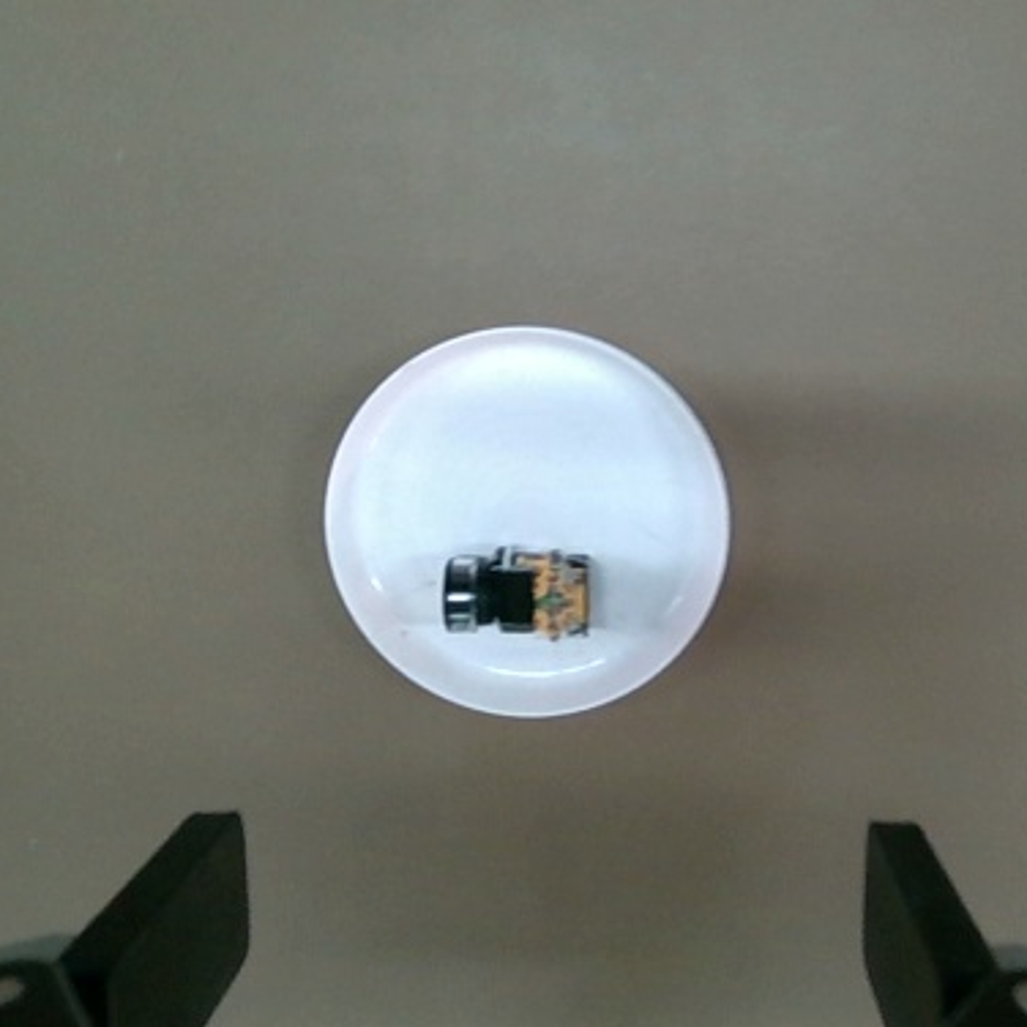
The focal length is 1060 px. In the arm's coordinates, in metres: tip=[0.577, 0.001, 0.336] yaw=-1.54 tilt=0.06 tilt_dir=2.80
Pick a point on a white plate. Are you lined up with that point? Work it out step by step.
White plate: at (533, 438)
Going straight down, the gripper lands at: (619, 470)
Error right in the picture ≈ -0.040 m
Error up in the picture ≈ 0.015 m
Picture right, in the arm's axes = (cos(yaw), sin(yaw)) = (cos(-1.54), sin(-1.54)) = (0.031, -1.000)
Picture up, in the arm's axes = (-sin(yaw), cos(yaw)) = (1.000, 0.031)
Move = error right · picture right + error up · picture up = -0.040 · (0.031, -1.000) + 0.015 · (1.000, 0.031) = (0.014, 0.040) m
New position = tip + move = (0.577, 0.001) + (0.014, 0.040) = (0.591, 0.041) m
Distance to move = √(0.014² + 0.040²) = 0.042 m
Lined up (within 0.02 m)? 0.042 ≥ 0.02, so no
